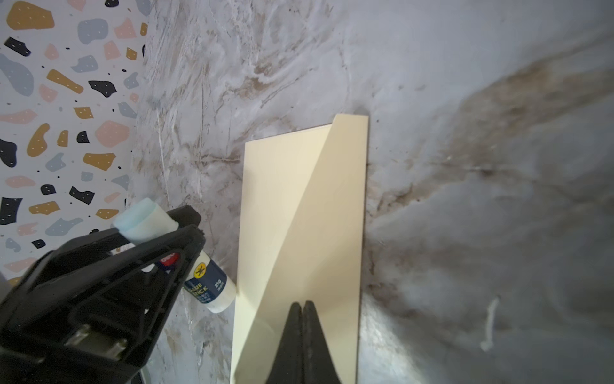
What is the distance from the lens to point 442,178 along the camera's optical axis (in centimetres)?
8.9

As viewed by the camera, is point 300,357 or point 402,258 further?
point 402,258

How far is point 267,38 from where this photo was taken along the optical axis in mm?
173

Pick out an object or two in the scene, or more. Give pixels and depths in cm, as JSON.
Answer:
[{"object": "envelope", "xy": [282, 186], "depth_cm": 14.9}, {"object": "glue stick", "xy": [207, 285], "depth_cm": 15.5}]

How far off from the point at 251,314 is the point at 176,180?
0.669 ft

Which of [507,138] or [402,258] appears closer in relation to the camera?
[507,138]

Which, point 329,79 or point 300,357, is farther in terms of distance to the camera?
point 329,79

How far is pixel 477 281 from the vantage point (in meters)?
0.079

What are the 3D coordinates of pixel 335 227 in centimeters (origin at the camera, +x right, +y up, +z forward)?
(1.6, -1.7, 10.5)

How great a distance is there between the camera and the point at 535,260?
0.070 meters

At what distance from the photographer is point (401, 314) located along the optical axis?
0.314 ft

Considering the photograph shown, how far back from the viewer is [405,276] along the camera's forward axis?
95 mm

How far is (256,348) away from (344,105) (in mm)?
121

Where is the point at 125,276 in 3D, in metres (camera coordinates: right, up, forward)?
(-0.095, -0.044, 0.116)

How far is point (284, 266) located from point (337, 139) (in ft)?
0.206

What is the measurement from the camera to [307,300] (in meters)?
0.099

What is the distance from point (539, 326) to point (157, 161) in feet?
1.397

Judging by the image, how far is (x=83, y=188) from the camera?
1.614ft
